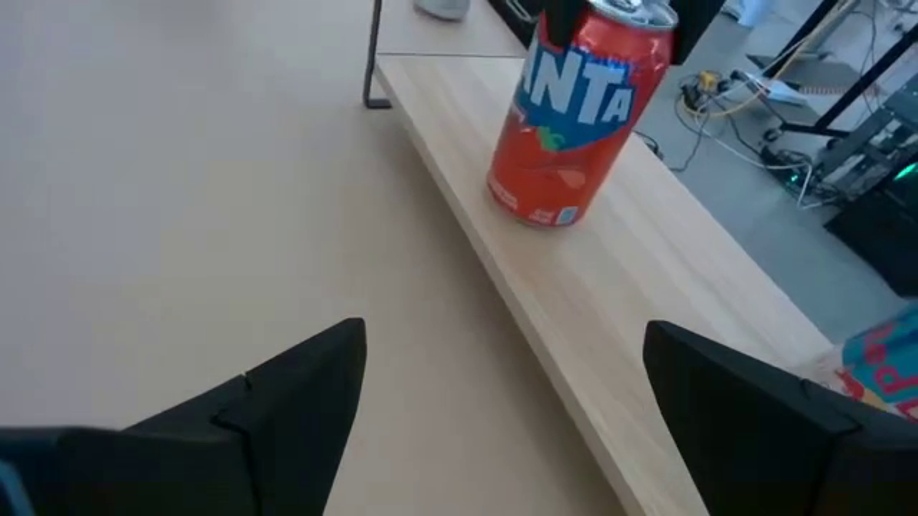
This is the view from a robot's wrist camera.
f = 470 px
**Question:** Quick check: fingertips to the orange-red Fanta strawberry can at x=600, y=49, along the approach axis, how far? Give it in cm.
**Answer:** Depth-wise, along the approach, the orange-red Fanta strawberry can at x=600, y=49 lies in front of the fingers by 13.5cm.

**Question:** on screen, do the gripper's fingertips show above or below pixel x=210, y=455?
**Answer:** The gripper's fingertips appear above pixel x=210, y=455 in the frame.

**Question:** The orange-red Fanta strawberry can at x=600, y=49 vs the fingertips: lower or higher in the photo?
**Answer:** The orange-red Fanta strawberry can at x=600, y=49 is higher in the photo.

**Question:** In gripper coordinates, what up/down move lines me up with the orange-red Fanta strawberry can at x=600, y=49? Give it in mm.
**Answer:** The up/down move of the end effector in its own frame that lines it up with the orange-red Fanta strawberry can at x=600, y=49 is 71mm up.

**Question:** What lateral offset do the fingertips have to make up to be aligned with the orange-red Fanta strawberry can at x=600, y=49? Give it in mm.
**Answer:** Taken left-right from the claw, the orange-red Fanta strawberry can at x=600, y=49 is located 50mm to the right.

